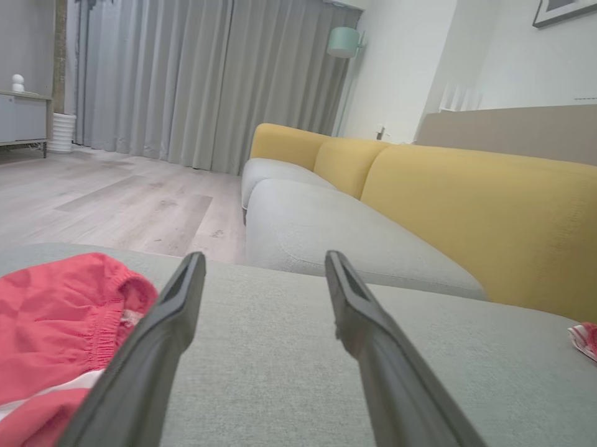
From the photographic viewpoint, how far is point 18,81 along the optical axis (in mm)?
2077

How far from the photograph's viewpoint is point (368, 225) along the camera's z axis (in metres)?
0.990

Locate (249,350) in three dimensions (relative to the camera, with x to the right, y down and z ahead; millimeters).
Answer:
(-46, 118, 274)

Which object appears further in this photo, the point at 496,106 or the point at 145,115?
the point at 145,115

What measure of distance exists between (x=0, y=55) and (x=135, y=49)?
1353 millimetres

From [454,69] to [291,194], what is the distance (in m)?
1.360

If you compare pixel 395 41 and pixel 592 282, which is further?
pixel 395 41

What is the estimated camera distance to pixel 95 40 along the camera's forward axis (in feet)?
9.802

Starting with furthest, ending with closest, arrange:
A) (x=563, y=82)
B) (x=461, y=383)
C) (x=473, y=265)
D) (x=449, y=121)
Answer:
1. (x=449, y=121)
2. (x=563, y=82)
3. (x=473, y=265)
4. (x=461, y=383)

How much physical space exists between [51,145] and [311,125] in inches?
105.21

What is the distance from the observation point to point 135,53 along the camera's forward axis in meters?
3.105

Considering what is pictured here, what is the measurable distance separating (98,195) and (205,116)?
1.957 m

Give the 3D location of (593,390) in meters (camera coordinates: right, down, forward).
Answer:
(0.339, 0.191, 0.358)

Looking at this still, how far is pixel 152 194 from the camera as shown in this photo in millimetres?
2039

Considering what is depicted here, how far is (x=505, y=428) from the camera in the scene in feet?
0.859

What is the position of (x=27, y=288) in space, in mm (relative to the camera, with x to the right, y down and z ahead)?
(-252, 61, 249)

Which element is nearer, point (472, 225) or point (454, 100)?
point (472, 225)

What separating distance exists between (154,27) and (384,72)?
240.3 cm

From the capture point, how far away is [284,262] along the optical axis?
0.677 metres

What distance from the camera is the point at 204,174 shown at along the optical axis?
3.185 meters

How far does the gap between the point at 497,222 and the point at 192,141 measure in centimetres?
325.5

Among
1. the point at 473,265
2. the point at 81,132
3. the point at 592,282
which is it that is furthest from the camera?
the point at 81,132

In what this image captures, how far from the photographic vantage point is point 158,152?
3.422m
